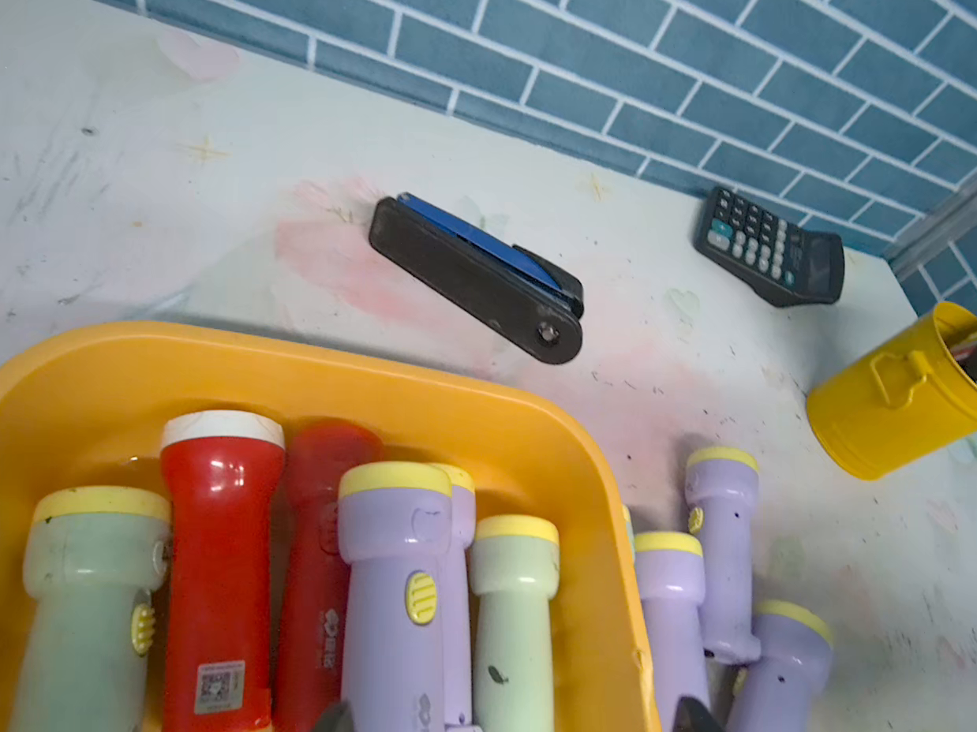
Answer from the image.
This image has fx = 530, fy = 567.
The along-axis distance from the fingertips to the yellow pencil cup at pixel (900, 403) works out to 29 centimeters.
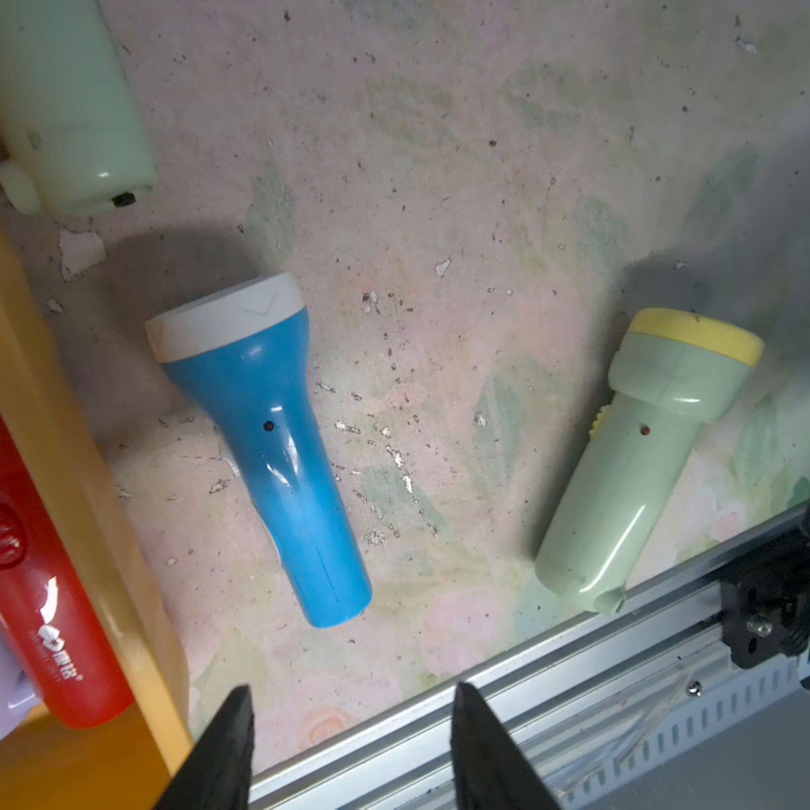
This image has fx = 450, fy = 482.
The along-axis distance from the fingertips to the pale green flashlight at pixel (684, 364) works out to 10 centimeters.
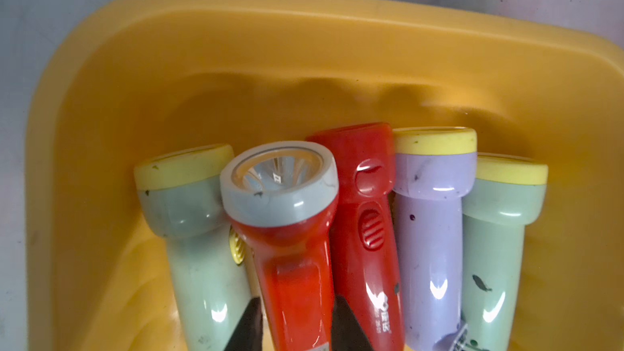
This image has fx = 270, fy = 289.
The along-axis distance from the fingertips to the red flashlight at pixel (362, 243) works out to 3 centimeters.
